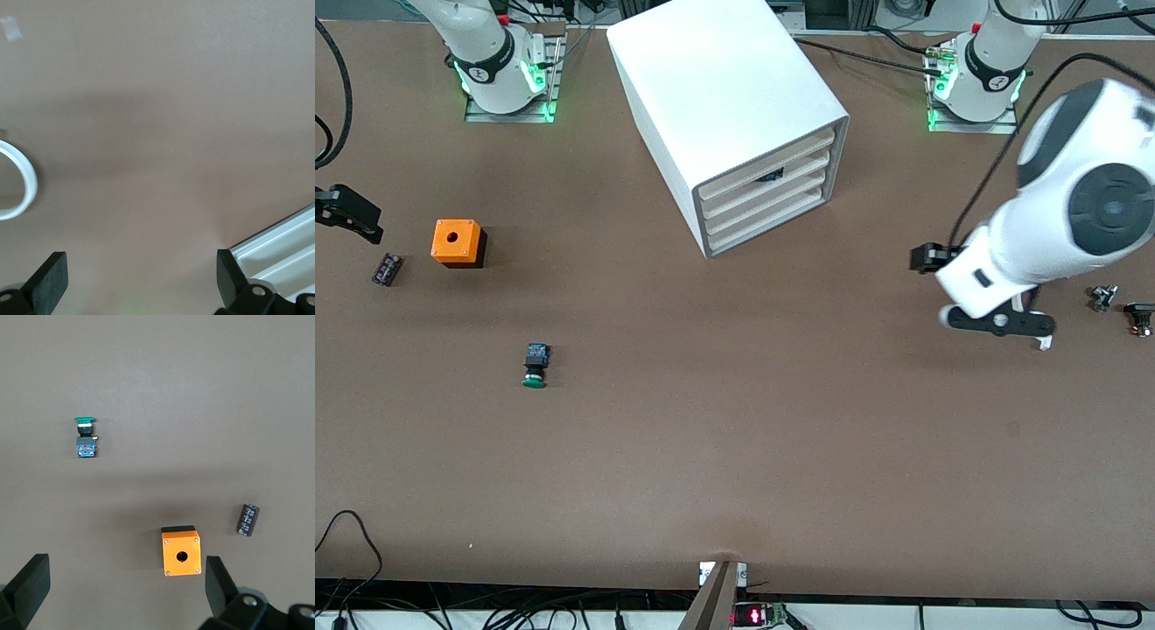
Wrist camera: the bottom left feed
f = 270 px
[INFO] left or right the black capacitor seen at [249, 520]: right
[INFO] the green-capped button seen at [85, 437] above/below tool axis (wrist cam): up 7.3 centimetres
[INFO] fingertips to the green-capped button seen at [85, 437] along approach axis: 36.8 centimetres
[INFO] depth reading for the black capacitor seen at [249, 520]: 55.0 centimetres
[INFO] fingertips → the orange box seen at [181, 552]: 39.2 centimetres
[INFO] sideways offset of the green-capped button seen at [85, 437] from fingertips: left 10.7 centimetres
